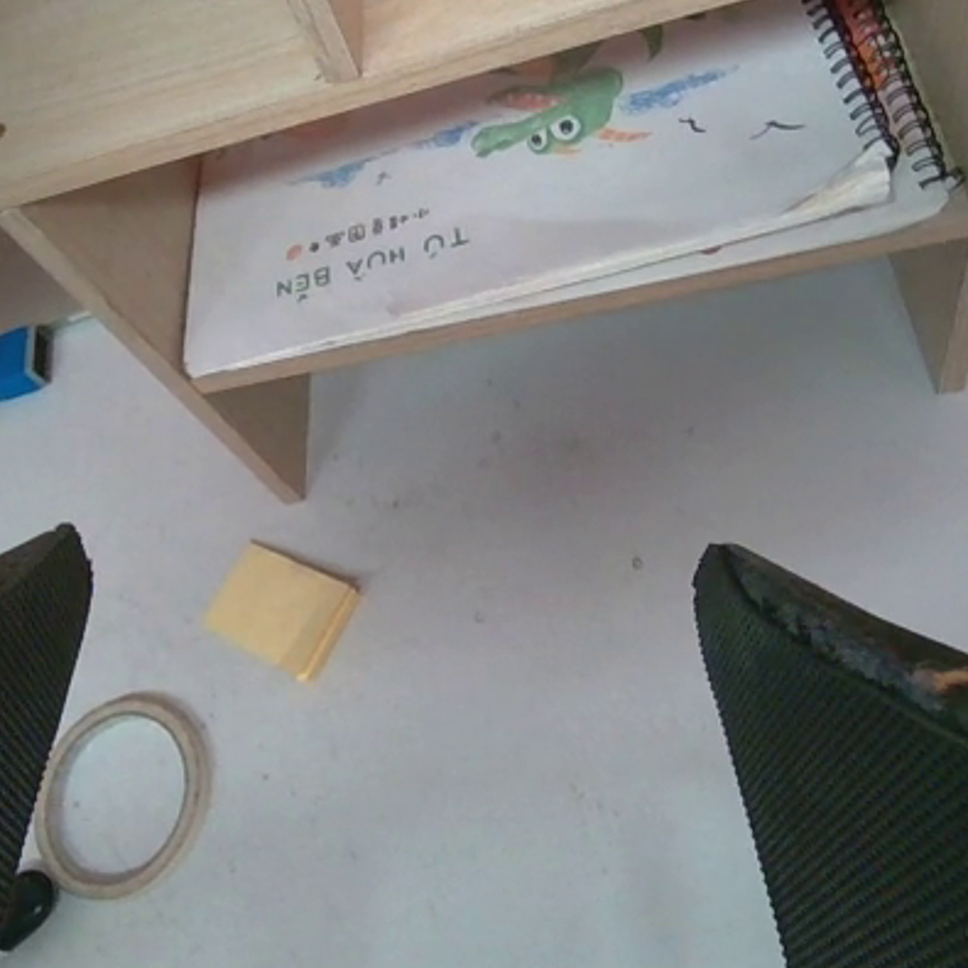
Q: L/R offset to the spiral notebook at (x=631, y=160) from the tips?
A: 8.8 centimetres right
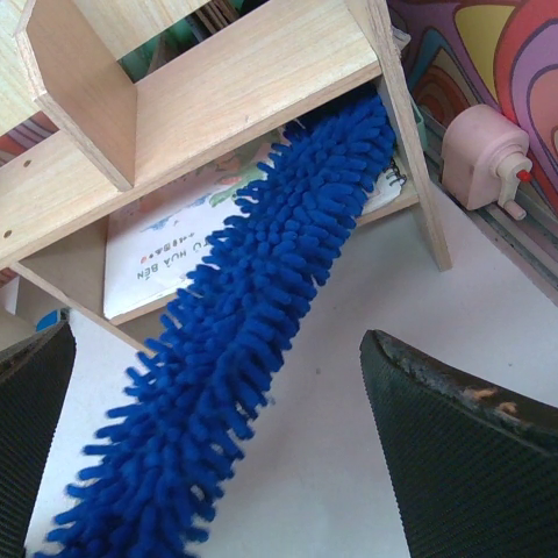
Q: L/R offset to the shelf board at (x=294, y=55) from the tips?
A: 5.0 centimetres right
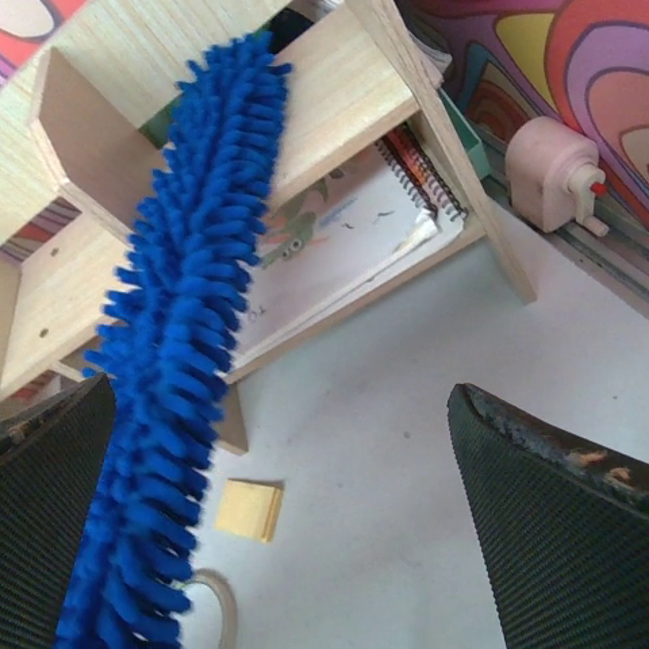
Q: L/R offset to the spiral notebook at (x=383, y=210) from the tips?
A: 7.5 centimetres right
